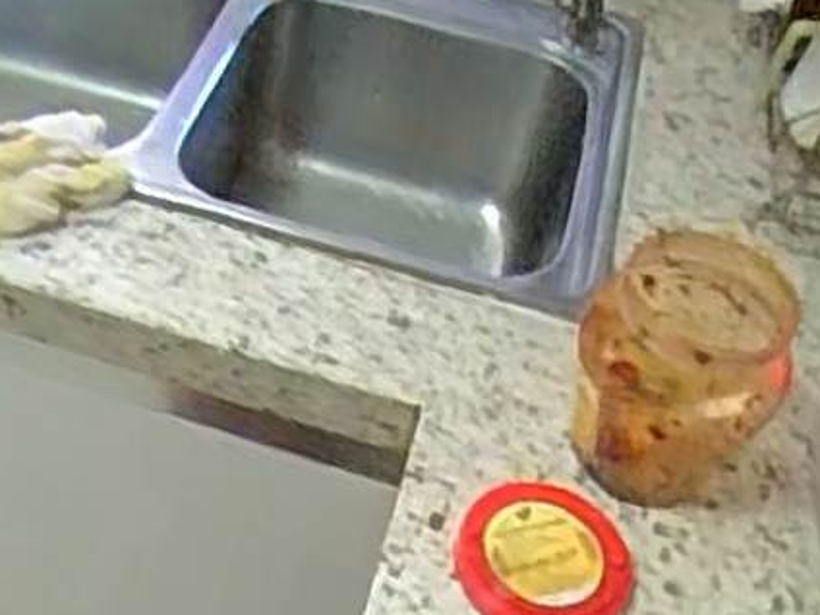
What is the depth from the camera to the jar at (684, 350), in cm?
74.4
